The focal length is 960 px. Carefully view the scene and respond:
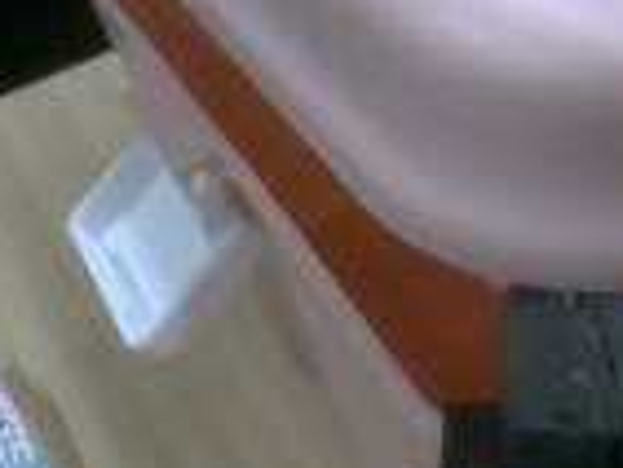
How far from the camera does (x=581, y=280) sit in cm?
9.1

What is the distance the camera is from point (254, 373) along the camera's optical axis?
1.003 feet

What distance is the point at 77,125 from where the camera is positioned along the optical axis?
0.43 meters

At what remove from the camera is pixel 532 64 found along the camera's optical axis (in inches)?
3.33

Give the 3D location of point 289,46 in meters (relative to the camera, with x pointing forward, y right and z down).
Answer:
(0.125, -0.002, -0.024)

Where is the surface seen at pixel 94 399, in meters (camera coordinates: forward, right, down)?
(0.314, -0.065, 0.052)

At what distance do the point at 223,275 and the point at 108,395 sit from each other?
150mm

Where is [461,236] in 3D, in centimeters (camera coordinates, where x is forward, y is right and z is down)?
(9.4, 1.5, 0.0)

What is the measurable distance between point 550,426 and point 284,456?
213mm

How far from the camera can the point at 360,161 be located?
0.10m

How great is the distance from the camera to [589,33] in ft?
0.27

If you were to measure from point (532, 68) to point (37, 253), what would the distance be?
0.31 metres

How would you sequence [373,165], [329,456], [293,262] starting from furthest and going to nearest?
[329,456]
[293,262]
[373,165]

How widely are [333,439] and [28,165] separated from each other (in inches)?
7.83

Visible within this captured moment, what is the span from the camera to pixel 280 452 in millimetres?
281

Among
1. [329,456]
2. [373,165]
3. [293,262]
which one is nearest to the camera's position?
[373,165]

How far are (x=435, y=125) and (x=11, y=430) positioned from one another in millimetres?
229

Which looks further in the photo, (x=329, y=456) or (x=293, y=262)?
(x=329, y=456)

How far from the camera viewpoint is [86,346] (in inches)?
13.02

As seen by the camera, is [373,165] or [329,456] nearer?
[373,165]

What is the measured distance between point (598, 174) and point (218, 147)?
0.10 metres

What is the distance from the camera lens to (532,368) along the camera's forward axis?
8.1 cm
